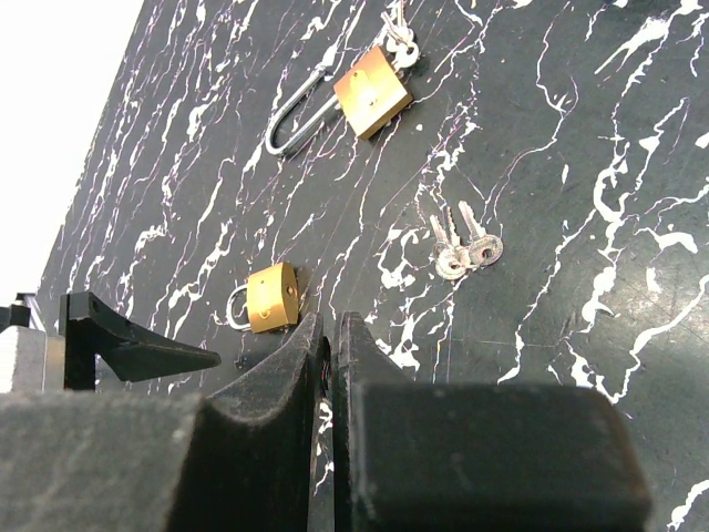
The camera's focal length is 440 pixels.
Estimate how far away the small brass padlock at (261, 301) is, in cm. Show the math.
Actual size ~ 4.7 cm
Opposite edges: (256, 272), (267, 330)
Apparent size = sqrt((267 - 256)**2 + (330 - 272)**2) = 59 px
Distance from the camera = focal length * actual size / apparent size = 440 * 4.7 / 59 = 35.1 cm
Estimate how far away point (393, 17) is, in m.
0.322
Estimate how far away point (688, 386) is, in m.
0.186
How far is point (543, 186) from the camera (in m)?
0.237
